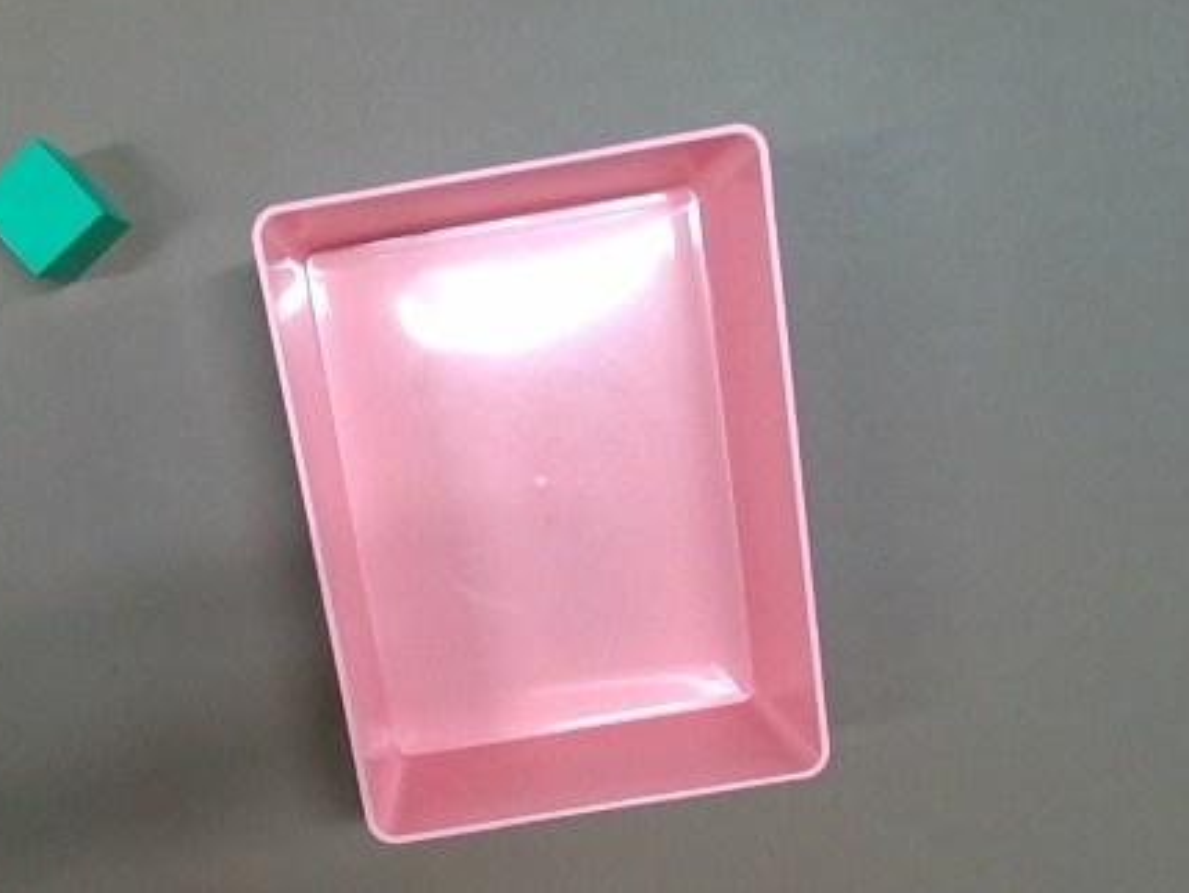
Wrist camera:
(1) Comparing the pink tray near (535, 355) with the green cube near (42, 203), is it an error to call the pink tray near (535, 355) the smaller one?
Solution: Yes
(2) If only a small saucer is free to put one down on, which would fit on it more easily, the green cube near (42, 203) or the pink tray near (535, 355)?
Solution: The green cube
